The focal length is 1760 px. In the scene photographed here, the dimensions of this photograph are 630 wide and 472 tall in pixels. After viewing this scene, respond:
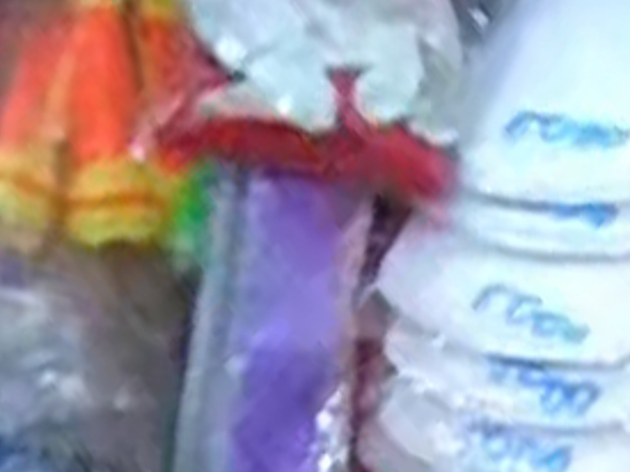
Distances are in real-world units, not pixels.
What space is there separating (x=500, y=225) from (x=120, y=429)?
15.9cm

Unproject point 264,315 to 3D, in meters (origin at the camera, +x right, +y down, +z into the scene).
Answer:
(-0.019, 0.029, 0.659)

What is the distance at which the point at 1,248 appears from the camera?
26.68 inches

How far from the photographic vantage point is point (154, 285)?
0.670 m

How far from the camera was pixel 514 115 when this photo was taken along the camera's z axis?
25.09 inches

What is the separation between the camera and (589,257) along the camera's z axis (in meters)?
0.602

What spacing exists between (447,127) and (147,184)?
0.380 feet

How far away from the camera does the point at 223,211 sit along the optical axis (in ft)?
2.137

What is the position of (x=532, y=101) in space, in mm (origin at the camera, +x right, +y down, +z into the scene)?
(79, -49, 639)

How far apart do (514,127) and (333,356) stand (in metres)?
0.111

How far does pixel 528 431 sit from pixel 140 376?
0.146 metres

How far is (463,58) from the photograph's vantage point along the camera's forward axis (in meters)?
0.637

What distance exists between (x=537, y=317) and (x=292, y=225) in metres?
0.099

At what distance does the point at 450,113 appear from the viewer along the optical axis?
63.8 centimetres

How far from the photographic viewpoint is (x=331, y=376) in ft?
2.178

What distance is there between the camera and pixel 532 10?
0.641 m

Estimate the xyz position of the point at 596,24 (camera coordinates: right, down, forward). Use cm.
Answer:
(10.3, -7.8, 63.9)

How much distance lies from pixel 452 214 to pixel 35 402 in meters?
0.164
